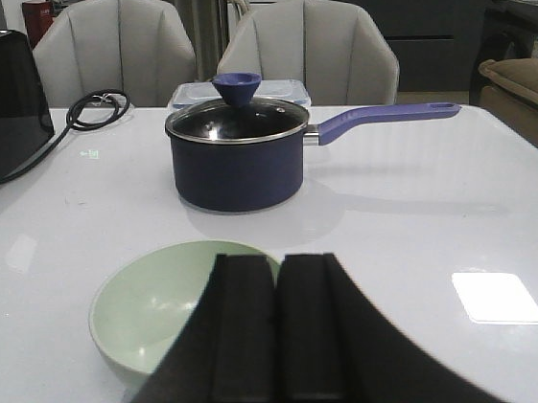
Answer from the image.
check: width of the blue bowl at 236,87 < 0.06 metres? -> yes
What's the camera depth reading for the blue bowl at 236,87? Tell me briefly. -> 0.545 metres, roughly.
